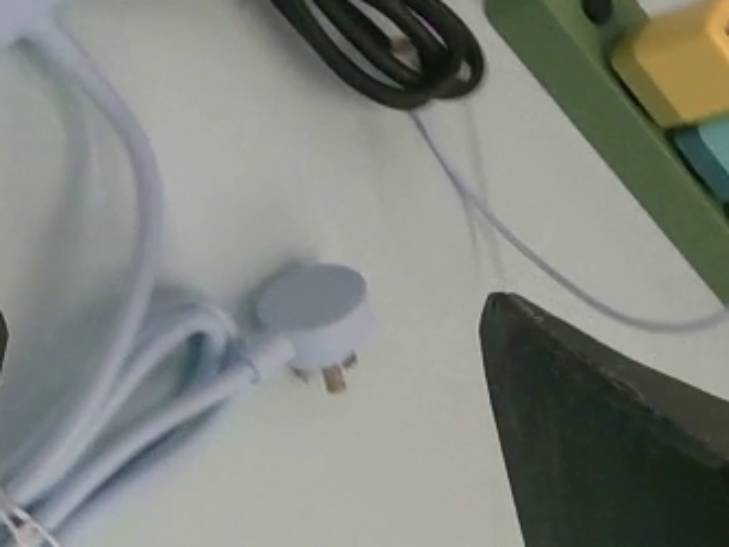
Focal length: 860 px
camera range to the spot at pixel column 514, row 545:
33.5 centimeters
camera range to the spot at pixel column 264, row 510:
27.9 centimeters
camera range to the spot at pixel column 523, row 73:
37.3 centimeters
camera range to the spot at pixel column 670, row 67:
34.2 centimeters
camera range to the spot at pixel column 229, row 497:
27.2 centimeters
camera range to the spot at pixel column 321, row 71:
31.3 centimeters
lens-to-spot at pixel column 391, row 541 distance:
30.4 centimeters
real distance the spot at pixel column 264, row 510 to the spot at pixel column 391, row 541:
5.1 centimeters
